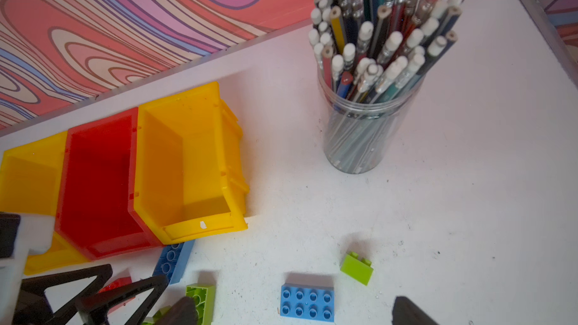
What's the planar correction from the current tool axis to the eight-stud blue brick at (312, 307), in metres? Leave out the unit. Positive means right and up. [0.027, -0.143]
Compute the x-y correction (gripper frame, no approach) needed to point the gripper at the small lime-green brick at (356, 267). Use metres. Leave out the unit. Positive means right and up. [0.076, -0.095]
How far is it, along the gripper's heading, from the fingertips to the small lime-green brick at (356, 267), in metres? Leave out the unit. 0.113
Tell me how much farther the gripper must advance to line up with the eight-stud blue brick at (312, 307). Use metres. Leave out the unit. 0.102
